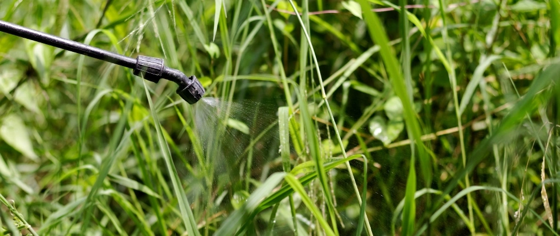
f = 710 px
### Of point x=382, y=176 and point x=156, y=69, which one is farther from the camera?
Between point x=156, y=69 and point x=382, y=176, the one lying at greater depth is point x=382, y=176.

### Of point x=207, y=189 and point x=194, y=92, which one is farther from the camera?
Between point x=194, y=92 and point x=207, y=189, the one lying at greater depth is point x=207, y=189.

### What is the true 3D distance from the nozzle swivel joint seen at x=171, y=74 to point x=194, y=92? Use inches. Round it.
The distance from the nozzle swivel joint seen at x=171, y=74 to point x=194, y=92 is 1 in.

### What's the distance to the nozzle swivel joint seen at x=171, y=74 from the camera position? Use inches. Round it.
From the viewpoint of this photo, the nozzle swivel joint seen at x=171, y=74 is 27 in away.

